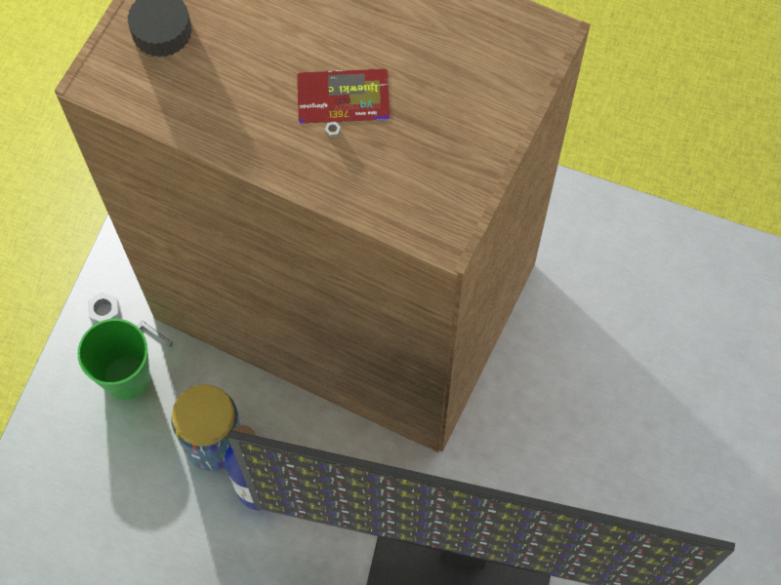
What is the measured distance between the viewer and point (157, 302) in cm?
189.1

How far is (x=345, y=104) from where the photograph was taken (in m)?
1.40

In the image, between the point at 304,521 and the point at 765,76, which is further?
the point at 765,76

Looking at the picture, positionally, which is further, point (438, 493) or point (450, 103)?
point (438, 493)

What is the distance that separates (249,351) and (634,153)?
1.12m

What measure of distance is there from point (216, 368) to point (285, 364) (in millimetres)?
125

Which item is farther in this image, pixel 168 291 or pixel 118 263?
pixel 118 263

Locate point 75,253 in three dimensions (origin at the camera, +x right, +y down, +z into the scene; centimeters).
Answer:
(-56.9, -7.2, 268.4)

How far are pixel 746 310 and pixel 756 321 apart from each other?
0.02 meters

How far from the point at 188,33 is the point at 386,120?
0.21 metres

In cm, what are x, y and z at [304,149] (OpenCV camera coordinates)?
(-8.0, -13.3, 138.0)

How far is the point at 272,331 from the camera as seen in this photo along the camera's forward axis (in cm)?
176.6

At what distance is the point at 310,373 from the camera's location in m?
1.85

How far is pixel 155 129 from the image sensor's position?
1388mm

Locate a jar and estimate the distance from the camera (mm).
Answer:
(204,425), 1786 mm

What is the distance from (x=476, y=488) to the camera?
4.770ft

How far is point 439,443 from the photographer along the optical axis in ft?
6.12

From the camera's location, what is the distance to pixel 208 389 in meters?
1.80

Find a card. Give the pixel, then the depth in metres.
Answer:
(343, 96), 1.400 metres
